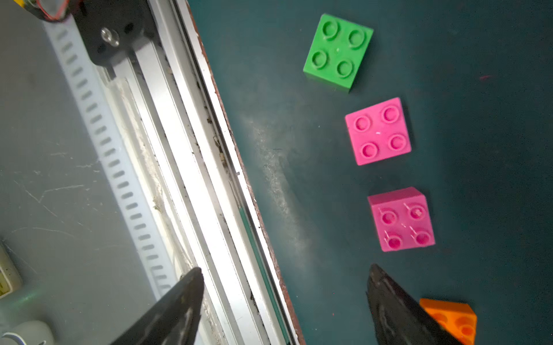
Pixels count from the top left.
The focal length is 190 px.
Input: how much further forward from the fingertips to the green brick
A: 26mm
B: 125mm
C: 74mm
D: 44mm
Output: C: 74mm
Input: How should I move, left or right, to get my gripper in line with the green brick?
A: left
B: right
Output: B: right
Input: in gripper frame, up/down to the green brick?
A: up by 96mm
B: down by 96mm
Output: A: up by 96mm
